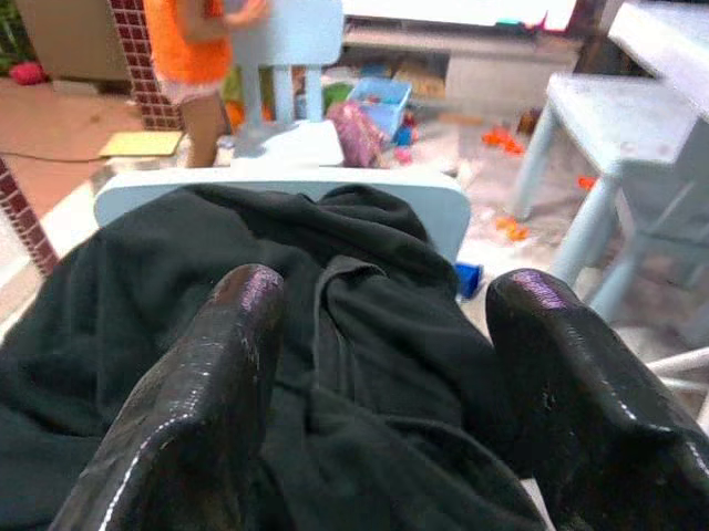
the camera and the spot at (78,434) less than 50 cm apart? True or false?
true

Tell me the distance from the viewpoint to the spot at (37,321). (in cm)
approximately 28.4 cm

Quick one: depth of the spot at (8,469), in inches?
approximately 9.0 in

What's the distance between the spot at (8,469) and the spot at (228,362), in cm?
approximately 24.6 cm

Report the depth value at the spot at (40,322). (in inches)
approximately 11.1 in

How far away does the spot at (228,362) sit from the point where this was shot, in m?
approximately 0.065 m

